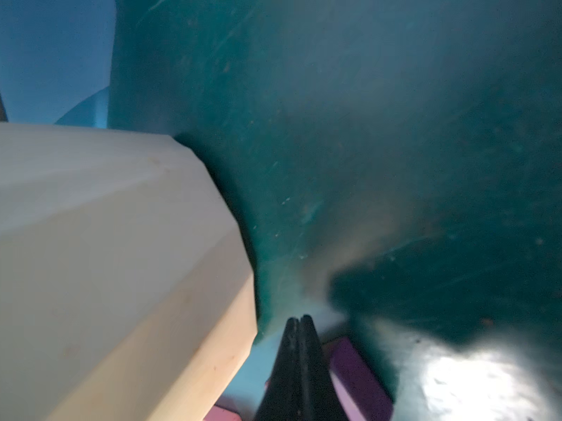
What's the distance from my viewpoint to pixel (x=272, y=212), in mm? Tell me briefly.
From the viewpoint of this photo, pixel (x=272, y=212) is 105 millimeters away.
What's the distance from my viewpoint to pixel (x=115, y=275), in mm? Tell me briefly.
From the viewpoint of this photo, pixel (x=115, y=275) is 73 millimeters away.
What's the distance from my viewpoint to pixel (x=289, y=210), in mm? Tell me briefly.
From the viewpoint of this photo, pixel (x=289, y=210) is 97 millimeters away.
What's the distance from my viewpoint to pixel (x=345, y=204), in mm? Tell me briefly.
From the viewpoint of this photo, pixel (x=345, y=204) is 79 millimeters away.
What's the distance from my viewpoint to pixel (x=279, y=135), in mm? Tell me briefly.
From the viewpoint of this photo, pixel (x=279, y=135) is 90 millimeters away.
